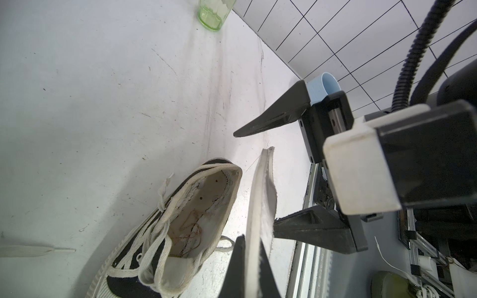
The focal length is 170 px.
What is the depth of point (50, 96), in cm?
21.8
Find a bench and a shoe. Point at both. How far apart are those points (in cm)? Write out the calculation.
Bench: at (103, 103), depth ≈ 24.6 cm
Shoe: at (185, 222), depth ≈ 24.7 cm
Offset across the image ≈ 20.4 cm
Depth offset = 24.7 − 24.6 = 0.1 cm
Distance = √(offset across the image² + depth offset²) = √(20.4² + 0.1²) = 20.4 cm
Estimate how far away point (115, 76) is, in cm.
26.3
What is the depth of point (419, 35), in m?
0.086
